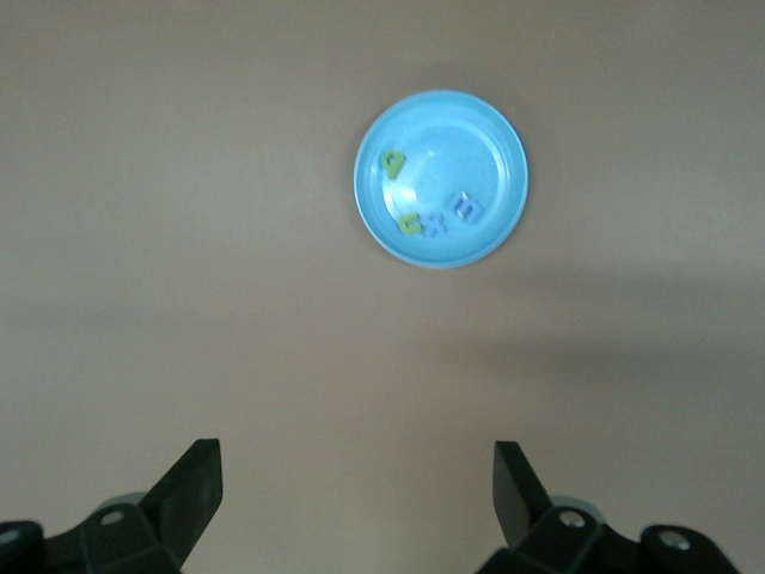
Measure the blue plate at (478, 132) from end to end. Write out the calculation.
Real size ≈ 20.3 cm
Edge pixels: (441, 90), (441, 268)
Size in pixels = 268 - 90 = 178 px
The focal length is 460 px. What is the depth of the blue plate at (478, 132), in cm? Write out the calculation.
Distance from the camera = focal length · real size / size in pixels = 460 · 20.3 / 178 = 52.5 cm
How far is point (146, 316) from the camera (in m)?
0.62
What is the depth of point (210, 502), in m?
0.14
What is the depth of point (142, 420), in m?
0.64
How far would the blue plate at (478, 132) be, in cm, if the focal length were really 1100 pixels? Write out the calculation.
Distance from the camera = focal length · real size / size in pixels = 1100 · 20.3 / 178 = 125.4 cm
